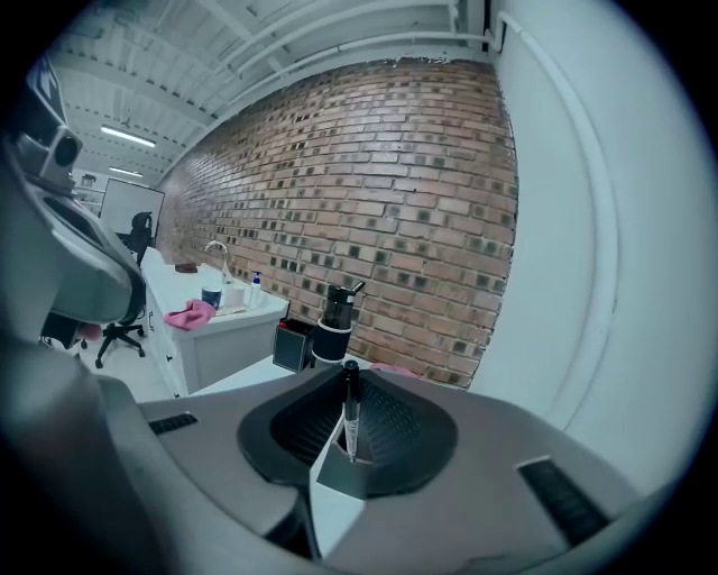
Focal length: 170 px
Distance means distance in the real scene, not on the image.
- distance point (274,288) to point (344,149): 75 cm
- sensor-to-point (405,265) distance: 59 cm
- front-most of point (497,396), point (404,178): point (497,396)
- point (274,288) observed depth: 80 cm
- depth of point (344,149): 66 cm
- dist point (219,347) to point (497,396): 86 cm
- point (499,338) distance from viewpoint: 44 cm
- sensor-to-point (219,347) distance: 47 cm
